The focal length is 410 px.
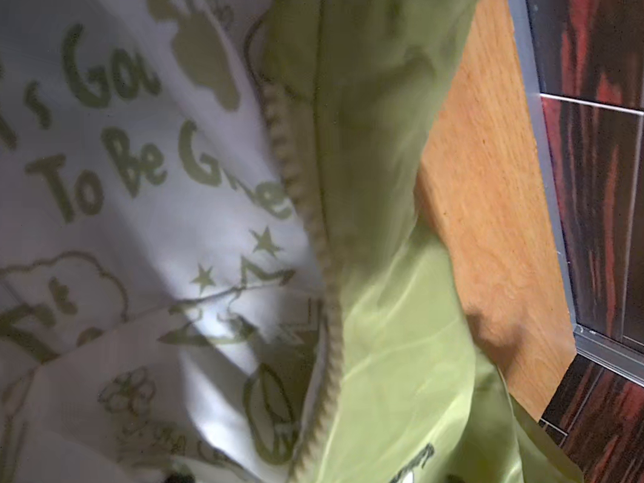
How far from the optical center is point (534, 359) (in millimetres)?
433

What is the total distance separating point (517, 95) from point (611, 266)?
0.280 m

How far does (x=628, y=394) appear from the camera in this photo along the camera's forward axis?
594 mm

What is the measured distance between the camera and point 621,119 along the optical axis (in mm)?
243

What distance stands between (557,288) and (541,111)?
18.2cm

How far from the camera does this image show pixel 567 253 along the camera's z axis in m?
0.440

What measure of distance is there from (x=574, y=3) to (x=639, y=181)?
0.442 feet

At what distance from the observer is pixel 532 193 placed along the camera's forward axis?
26.7 centimetres

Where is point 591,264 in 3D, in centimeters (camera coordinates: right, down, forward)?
(27.5, 2.3, 42.4)

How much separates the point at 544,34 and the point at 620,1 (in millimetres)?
39

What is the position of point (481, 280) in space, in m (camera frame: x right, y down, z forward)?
(0.101, 0.024, 0.261)

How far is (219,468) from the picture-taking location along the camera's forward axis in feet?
0.318

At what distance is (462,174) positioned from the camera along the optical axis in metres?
0.200

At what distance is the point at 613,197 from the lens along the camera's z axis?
0.307 metres

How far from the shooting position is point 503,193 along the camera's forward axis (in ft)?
0.781

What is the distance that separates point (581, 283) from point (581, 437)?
265 millimetres

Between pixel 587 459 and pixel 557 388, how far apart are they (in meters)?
0.104

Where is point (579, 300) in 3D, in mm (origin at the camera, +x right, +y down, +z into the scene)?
(336, 74, 541)
